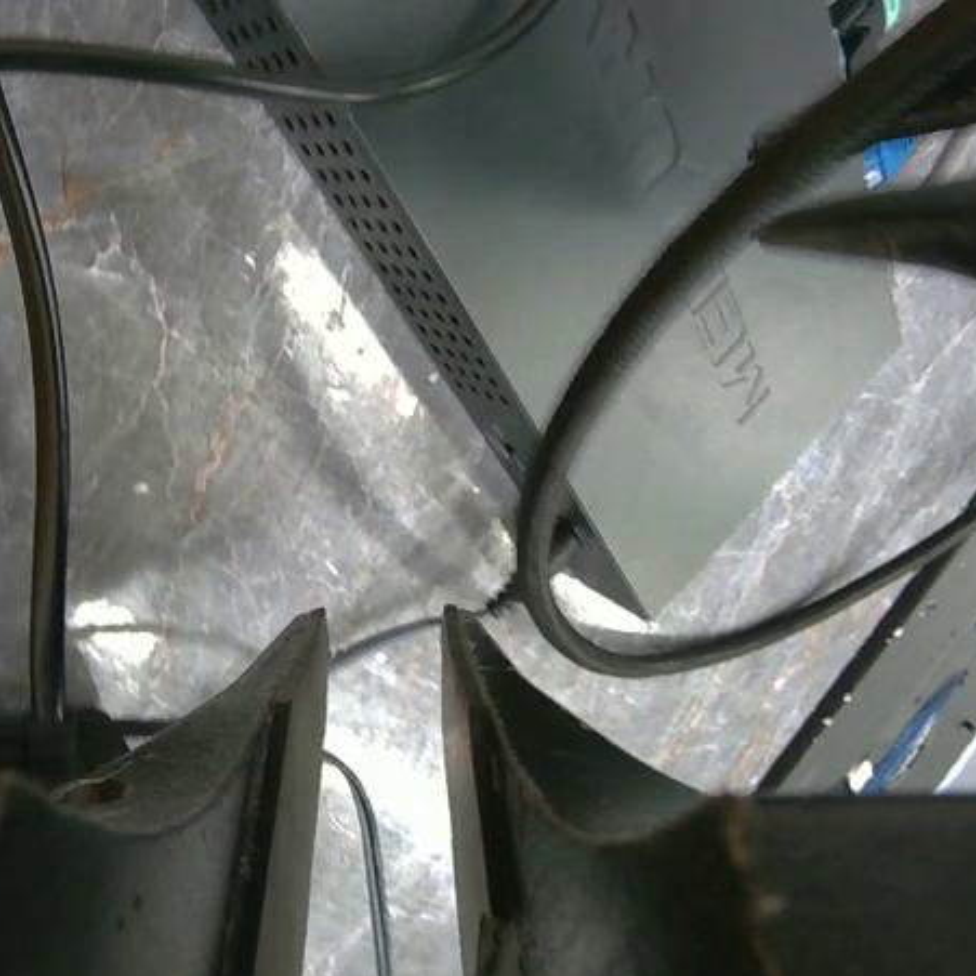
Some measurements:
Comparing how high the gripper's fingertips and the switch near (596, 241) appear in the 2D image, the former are lower.
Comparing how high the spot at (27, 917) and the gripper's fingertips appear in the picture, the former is lower.
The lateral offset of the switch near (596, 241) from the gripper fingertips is 40 millimetres to the right.
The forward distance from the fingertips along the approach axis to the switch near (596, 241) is 58 millimetres.
